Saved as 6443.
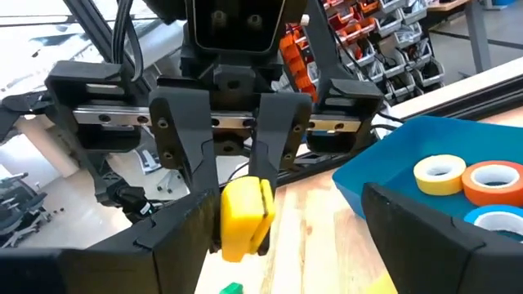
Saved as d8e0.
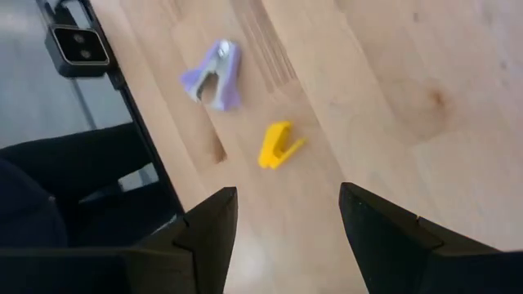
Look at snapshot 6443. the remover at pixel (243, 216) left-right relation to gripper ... left
